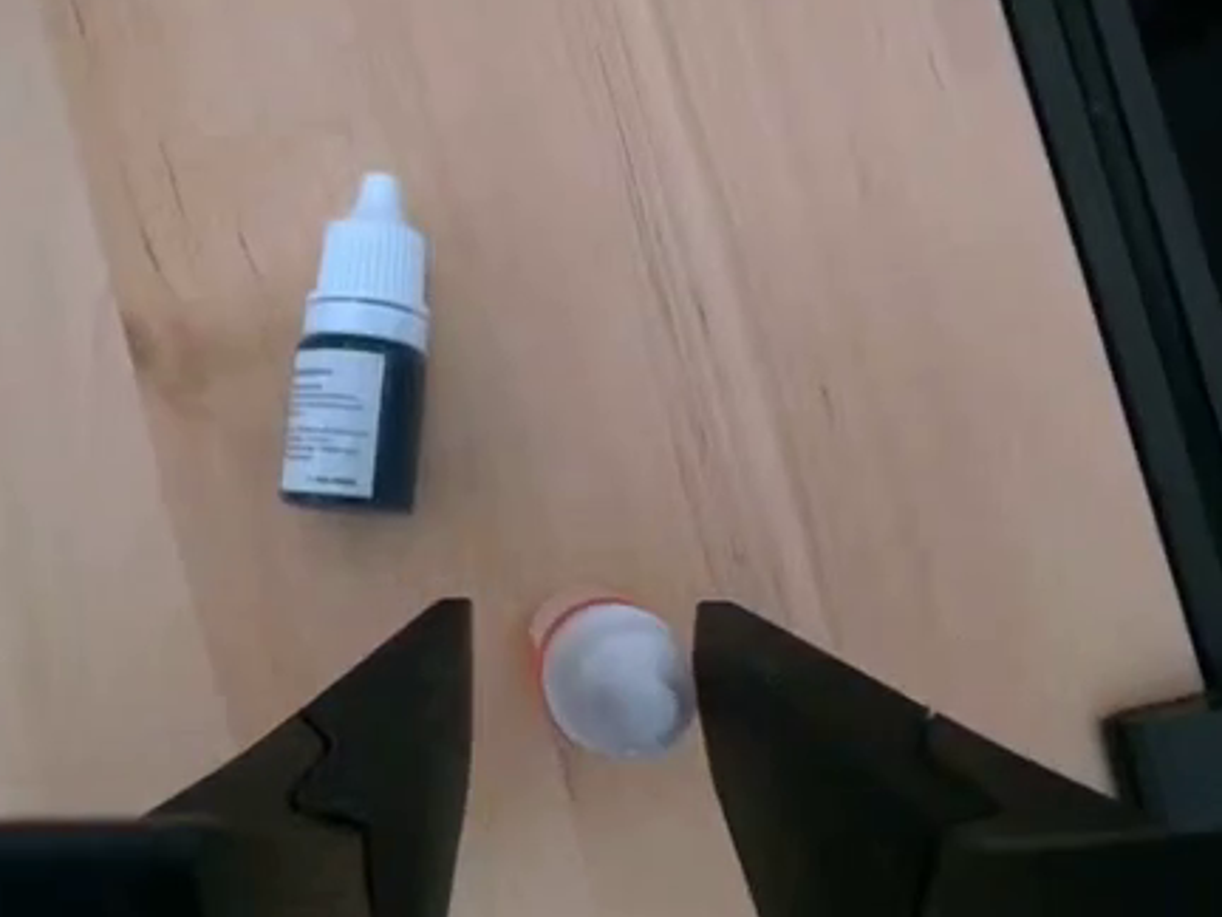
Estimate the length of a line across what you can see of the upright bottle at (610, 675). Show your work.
Actual size ≈ 1.7 cm
Endpoints: (543, 692), (686, 657)
Size in pixels = √((686 − 543)² + (692 − 657)²) = 147 px
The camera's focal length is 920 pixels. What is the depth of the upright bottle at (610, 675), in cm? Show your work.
Distance from the camera = focal length × actual size / size in pixels = 920 × 1.7 / 147 = 10.6 cm
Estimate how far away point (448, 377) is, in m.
0.143
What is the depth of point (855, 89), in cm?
15.0
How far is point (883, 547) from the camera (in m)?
0.147
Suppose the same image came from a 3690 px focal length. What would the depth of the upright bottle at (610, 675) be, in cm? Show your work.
Distance from the camera = focal length × actual size / size in pixels = 3690 × 1.7 / 147 = 42.7 cm
